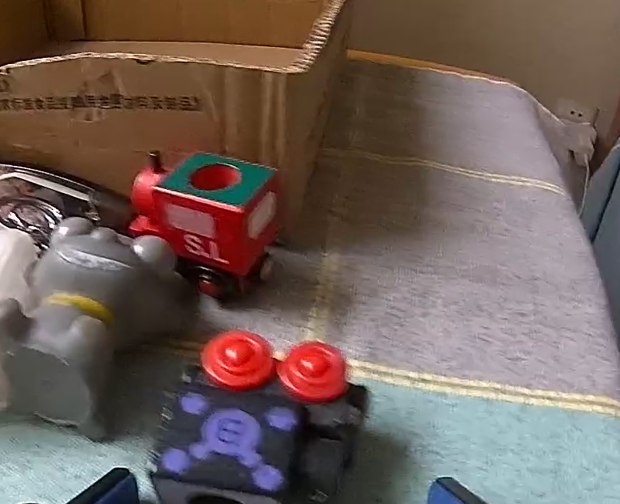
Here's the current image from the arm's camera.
How far does the point at column 269, row 187 sit from the point at column 389, row 444, in centimetres? 9.3 centimeters
Guess how far the point at column 426, row 387 is from the lens. In centimetres, please. 18.8 centimeters
depth of the point at column 602, row 390
In centimetres, please. 19.1 centimeters
